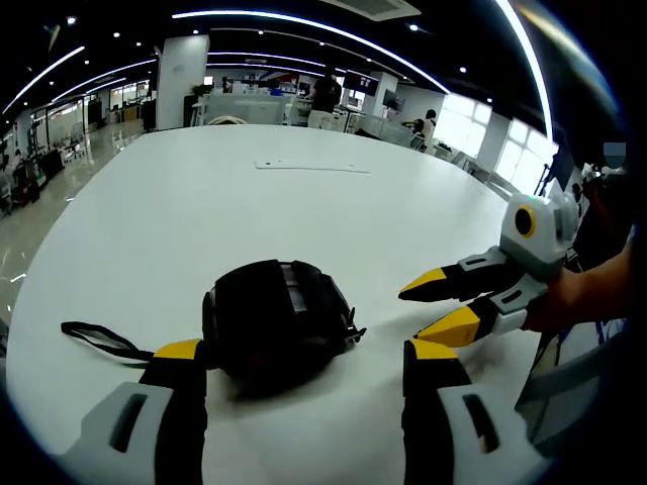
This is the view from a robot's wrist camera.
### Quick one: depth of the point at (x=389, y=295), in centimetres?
Approximately 21.9 centimetres

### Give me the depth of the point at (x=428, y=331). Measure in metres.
Approximately 0.126 metres

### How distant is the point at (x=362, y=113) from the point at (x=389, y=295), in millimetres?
Approximately 3866 millimetres

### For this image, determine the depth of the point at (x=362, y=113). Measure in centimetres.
Approximately 316.8 centimetres

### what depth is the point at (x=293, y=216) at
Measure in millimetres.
Approximately 299 millimetres

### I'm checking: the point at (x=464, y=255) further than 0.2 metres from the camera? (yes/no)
Yes

